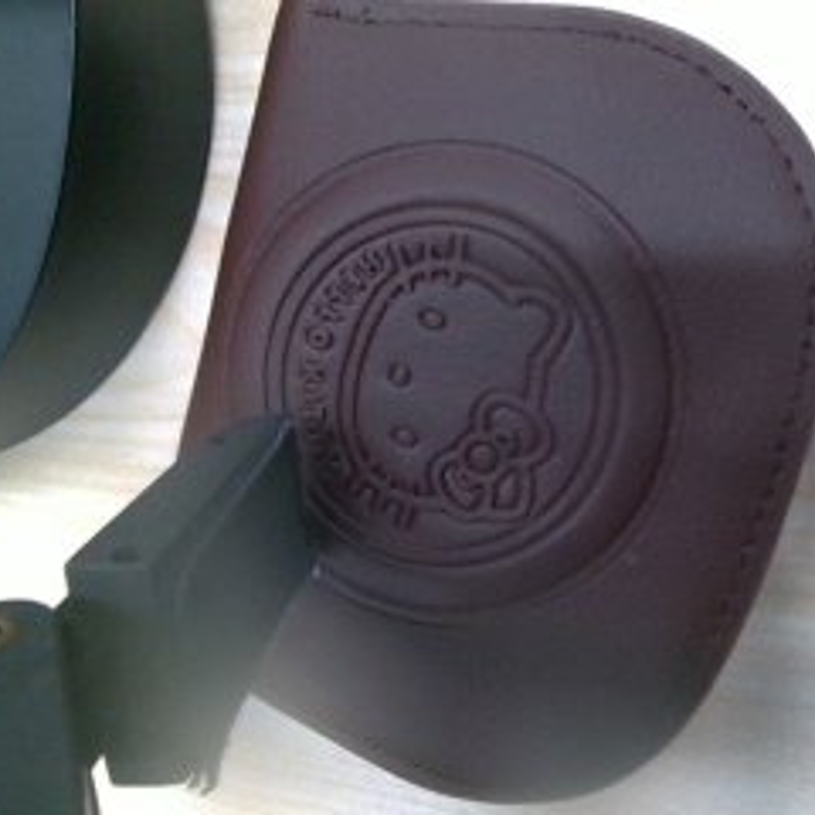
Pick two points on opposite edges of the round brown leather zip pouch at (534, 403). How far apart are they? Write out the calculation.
Actual size ≈ 8.1 cm
Opposite edges: (211, 334), (799, 460)
Size in the image = √((799 - 211)² + (460 - 334)²) = 601 px
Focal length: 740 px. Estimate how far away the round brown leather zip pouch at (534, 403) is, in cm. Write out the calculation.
Distance = focal length · actual size / size in the image = 740 · 8.1 / 601 = 10.0 cm
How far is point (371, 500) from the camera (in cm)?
10.2
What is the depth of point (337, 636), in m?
0.11
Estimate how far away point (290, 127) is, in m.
0.10
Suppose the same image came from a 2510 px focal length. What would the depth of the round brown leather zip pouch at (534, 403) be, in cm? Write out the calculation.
Distance = focal length · actual size / size in the image = 2510 · 8.1 / 601 = 33.8 cm
